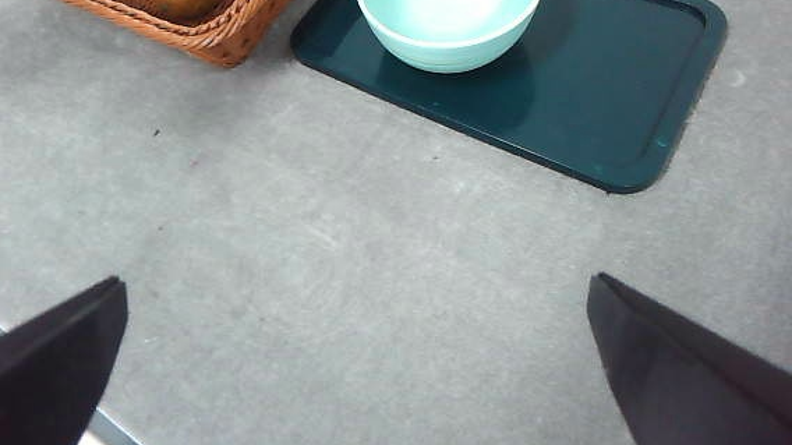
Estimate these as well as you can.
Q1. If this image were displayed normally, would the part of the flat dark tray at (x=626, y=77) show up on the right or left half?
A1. right

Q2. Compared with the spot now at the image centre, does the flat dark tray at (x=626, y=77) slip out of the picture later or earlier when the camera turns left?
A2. earlier

